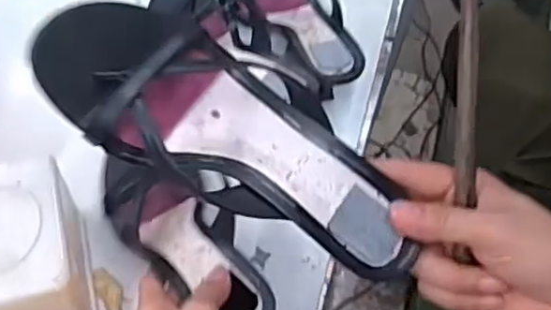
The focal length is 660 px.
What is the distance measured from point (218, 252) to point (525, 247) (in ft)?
0.699

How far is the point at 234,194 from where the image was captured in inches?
15.13

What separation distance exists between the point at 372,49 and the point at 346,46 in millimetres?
85

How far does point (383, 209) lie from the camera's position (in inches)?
15.36

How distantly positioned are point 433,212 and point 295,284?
192 mm

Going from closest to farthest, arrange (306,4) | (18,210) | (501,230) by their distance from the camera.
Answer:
1. (501,230)
2. (18,210)
3. (306,4)

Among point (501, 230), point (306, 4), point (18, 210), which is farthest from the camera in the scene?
point (306, 4)

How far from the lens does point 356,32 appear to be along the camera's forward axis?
2.330 feet

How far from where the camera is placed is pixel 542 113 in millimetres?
690

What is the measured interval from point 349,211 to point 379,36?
14.25 inches

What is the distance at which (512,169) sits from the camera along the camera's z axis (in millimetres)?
710

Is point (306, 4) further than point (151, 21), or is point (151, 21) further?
point (306, 4)

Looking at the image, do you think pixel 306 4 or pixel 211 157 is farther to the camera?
pixel 306 4

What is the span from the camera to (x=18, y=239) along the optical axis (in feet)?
1.431

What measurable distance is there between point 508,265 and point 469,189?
45 millimetres

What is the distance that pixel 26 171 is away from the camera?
0.466 metres

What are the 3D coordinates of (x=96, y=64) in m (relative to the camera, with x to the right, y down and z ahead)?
(-0.103, -0.052, 0.364)

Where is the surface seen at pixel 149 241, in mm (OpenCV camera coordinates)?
(-101, 67, 525)

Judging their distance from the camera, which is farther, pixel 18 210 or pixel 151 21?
pixel 18 210

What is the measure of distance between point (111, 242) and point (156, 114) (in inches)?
7.92

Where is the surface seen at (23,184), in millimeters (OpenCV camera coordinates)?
(-180, 21, 460)

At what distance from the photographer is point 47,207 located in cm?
45.0

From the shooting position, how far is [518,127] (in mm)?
711
